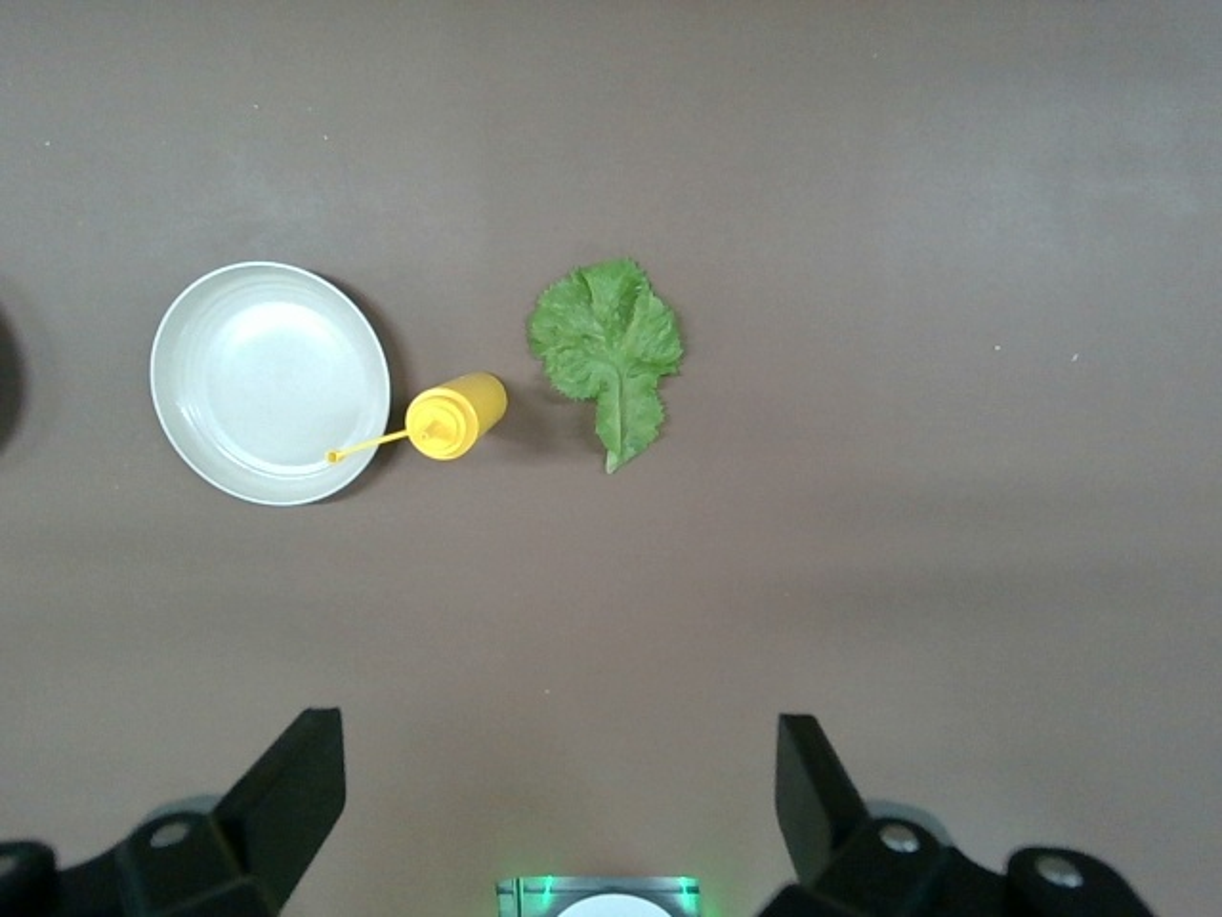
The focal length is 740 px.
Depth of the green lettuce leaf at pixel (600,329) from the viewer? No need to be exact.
Its depth is about 59 cm.
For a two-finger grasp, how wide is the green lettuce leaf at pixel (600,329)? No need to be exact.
11 cm, roughly.
